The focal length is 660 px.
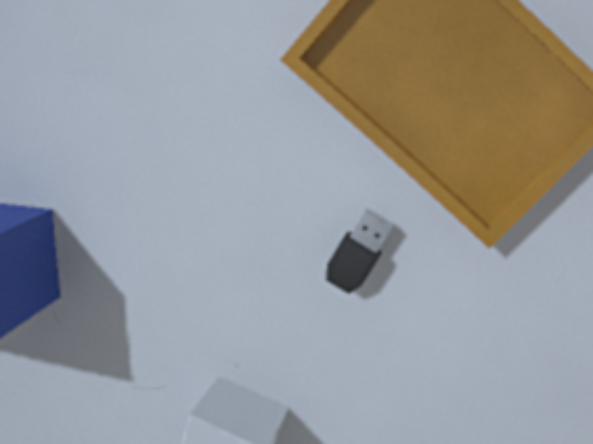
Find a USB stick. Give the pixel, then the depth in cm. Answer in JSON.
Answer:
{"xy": [357, 252], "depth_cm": 24.5}

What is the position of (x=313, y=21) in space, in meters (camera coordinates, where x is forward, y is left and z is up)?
(0.226, -0.005, 0.071)

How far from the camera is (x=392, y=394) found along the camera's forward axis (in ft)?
0.883

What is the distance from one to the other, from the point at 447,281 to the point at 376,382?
2.17 inches

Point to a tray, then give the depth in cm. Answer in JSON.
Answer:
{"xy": [453, 78], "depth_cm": 22.5}

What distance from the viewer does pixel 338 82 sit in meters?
0.237

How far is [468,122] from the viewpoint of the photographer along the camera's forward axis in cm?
22.8

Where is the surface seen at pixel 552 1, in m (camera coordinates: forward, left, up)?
(0.210, -0.088, 0.079)

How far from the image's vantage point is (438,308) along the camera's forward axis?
9.96 inches

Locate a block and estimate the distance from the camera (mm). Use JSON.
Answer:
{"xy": [229, 440], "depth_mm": 257}

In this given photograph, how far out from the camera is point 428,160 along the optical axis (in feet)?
0.772

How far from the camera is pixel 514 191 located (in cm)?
22.9

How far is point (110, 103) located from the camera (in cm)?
26.9

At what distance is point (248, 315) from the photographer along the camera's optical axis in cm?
27.7
